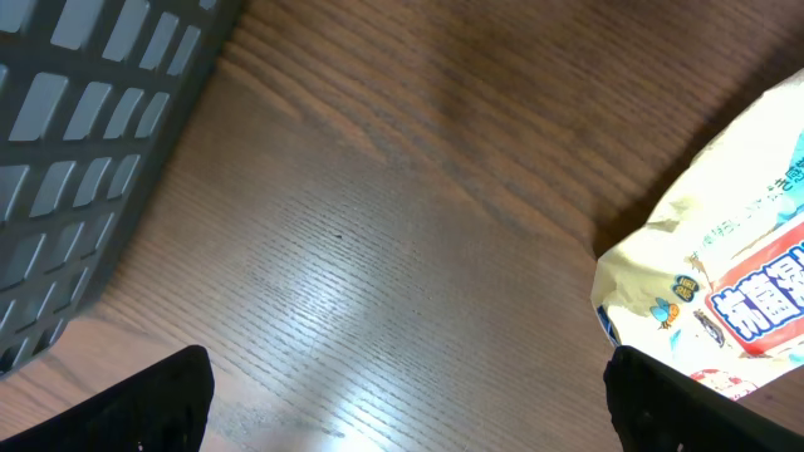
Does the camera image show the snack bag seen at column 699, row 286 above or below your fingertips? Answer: Above.
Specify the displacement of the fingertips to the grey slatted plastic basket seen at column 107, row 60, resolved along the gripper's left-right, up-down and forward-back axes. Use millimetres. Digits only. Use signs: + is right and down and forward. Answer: [-113, -61, 95]
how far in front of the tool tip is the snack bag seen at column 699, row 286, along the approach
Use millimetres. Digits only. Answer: 111
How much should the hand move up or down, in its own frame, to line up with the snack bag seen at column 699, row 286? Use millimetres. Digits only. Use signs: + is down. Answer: 52
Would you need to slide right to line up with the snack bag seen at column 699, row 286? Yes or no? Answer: Yes.
